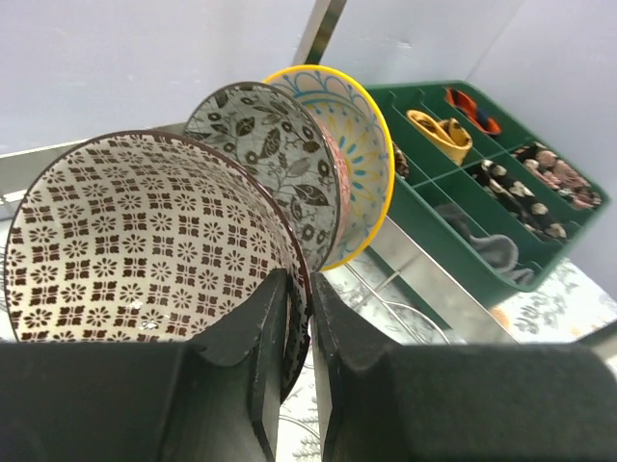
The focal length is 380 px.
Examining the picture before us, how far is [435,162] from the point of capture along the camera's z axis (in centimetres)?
38.6

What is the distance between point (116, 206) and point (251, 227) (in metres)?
0.060

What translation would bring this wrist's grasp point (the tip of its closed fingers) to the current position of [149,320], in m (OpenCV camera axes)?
(-0.069, 0.023, 0.027)

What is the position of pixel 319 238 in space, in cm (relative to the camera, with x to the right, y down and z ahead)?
(1.1, 0.2, 22.1)

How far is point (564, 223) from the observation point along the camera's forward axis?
37.6 cm

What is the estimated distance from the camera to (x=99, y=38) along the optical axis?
8.85 inches

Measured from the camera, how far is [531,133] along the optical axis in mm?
474

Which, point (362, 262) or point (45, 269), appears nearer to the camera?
point (45, 269)

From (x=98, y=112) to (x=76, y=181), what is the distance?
0.129 metres

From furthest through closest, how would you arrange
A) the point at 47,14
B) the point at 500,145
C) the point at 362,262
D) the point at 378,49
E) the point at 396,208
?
the point at 500,145
the point at 378,49
the point at 362,262
the point at 396,208
the point at 47,14

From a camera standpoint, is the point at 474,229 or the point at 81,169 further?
the point at 474,229

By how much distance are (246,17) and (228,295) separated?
21.2cm

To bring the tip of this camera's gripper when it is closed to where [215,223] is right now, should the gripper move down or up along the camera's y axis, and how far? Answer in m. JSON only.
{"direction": "up", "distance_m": 0.023}

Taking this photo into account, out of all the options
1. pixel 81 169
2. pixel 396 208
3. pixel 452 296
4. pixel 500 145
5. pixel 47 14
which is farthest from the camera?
pixel 500 145

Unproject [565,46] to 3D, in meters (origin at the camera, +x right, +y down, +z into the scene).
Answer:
(0.324, -0.231, 0.458)

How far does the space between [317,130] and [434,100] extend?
35.1 cm

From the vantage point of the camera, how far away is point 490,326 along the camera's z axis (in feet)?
0.792

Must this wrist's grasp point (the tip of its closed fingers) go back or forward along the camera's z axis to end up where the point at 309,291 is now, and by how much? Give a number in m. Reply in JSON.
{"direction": "back", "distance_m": 0.021}

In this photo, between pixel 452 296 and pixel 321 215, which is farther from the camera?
pixel 452 296

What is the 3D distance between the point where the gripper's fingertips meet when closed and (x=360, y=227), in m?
0.079

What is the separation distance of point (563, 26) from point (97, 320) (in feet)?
1.900

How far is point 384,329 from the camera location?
299mm

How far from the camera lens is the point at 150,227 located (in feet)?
0.587

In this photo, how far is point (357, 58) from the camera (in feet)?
1.328

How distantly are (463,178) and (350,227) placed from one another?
207mm

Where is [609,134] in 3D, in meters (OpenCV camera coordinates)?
(0.372, -0.121, 0.450)

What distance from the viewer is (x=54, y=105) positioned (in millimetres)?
233
